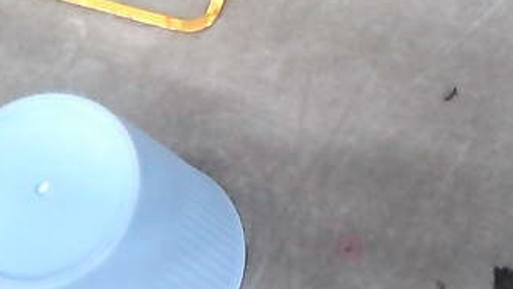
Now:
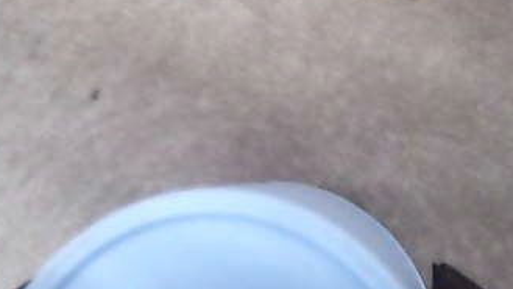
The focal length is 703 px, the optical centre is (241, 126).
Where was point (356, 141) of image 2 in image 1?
[177, 125]
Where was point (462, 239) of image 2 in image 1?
[247, 167]
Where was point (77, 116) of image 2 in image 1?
hidden
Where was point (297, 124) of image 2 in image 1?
[140, 123]
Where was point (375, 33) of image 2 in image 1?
[179, 61]
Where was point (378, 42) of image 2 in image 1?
[181, 66]
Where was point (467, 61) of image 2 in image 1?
[234, 66]
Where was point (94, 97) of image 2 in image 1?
hidden
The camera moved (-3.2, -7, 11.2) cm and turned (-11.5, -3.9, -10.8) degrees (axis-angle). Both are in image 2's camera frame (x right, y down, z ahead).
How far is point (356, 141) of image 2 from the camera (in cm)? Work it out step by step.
Same point in image 1: (177, 125)
Lens distortion: small
Corrected for the turn = (177, 125) rotated by (11.5, 3.9, 10.8) degrees = (239, -25)
Disparity in y = -25 - 141 = -166 px
Pixels from centre = -25 - 126 = -151 px
Depth = (focal length · move down - pixels from centre · move ahead) / disparity = (703 · (-7) - (-151) · 11.2) / (-166) = (-4921 - (-1691.2)) / (-166) = -3229.8 / (-166) = 19.5 cm
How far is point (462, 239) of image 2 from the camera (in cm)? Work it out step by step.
Same point in image 1: (247, 167)
Lens distortion: small
Corrected for the turn = (247, 167) rotated by (11.5, 3.9, 10.8) degrees = (301, 31)
Disparity in y = 31 - 239 = -208 px
Pixels from centre = 31 - 126 = -95 px
Depth = (focal length · move down - pixels from centre · move ahead) / disparity = (703 · (-7) - (-95) · 11.2) / (-208) = (-4921 - (-1064)) / (-208) = -3857 / (-208) = 18.5 cm
